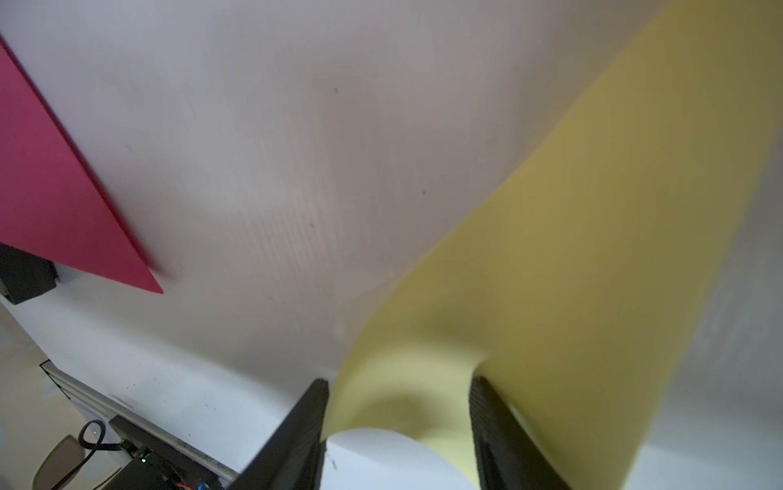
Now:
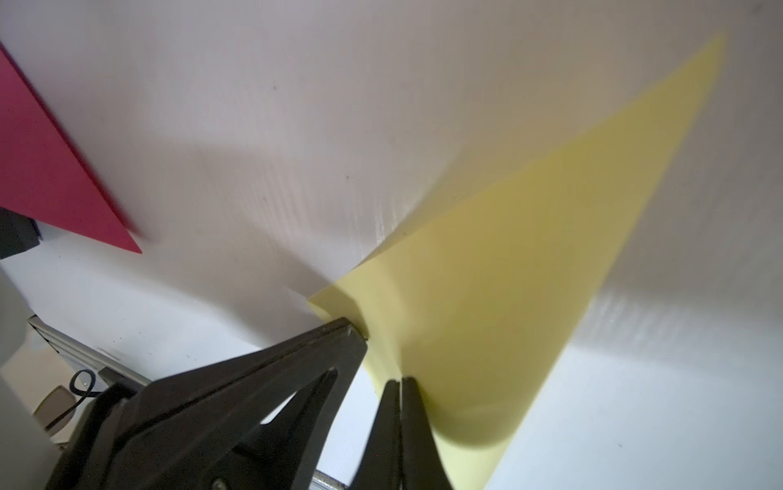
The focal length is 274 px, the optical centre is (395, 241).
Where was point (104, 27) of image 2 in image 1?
[136, 43]
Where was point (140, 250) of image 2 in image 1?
[161, 290]
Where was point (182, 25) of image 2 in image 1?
[226, 28]
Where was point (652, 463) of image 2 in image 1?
out of view
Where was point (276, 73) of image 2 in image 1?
[337, 71]
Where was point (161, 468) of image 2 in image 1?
out of view
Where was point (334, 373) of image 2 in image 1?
moved
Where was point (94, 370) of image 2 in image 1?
[105, 419]
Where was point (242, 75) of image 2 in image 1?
[294, 79]
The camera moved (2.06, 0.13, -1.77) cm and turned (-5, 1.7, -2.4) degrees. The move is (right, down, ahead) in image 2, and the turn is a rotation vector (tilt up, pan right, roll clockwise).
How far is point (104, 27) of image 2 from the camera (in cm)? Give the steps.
Match in image 1: (136, 43)
Lens distortion: small, but non-square pixels can throw off triangulation
Depth ≈ 9.3 cm
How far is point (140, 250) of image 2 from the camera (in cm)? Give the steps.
Match in image 1: (161, 290)
Lens distortion: small
Corrected for the turn = (161, 290) rotated by (5, -1.7, 2.4) degrees = (148, 256)
Parallax in x = 148 - 140 = 8 px, too small to triangulate
Depth ≈ 16.3 cm
